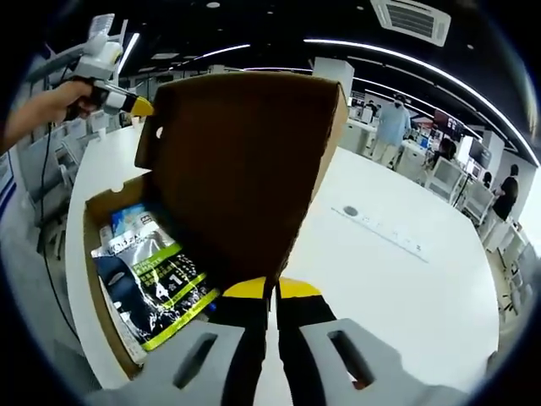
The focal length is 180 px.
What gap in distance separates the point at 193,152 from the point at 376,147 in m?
2.723

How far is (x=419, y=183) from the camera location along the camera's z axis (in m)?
1.897

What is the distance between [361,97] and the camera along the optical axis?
16.571 feet

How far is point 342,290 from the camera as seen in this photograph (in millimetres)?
233

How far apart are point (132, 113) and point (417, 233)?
68.1 centimetres

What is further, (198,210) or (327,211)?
(327,211)

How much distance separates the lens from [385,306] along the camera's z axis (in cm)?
20.3

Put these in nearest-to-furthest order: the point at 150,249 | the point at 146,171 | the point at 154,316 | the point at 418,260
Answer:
the point at 154,316, the point at 150,249, the point at 418,260, the point at 146,171

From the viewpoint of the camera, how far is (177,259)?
0.592ft

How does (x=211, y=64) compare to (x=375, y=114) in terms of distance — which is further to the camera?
(x=211, y=64)

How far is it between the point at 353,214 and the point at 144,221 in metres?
0.446

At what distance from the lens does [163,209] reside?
26.6 cm

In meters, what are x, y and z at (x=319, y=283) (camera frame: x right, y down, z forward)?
(0.072, 0.127, 0.242)

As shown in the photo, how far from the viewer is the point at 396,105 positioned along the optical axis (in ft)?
5.788

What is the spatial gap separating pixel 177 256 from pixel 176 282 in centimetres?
3.8

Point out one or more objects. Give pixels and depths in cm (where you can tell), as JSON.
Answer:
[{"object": "blue pack", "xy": [131, 220], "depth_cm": 23.8}, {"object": "brown cardboard shoe box", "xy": [95, 288]}, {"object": "flat strip", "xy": [380, 228], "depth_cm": 36.8}]

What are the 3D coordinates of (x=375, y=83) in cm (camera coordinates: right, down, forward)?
(356.7, -398.1, 434.1)

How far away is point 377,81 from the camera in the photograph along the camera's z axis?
4.272m
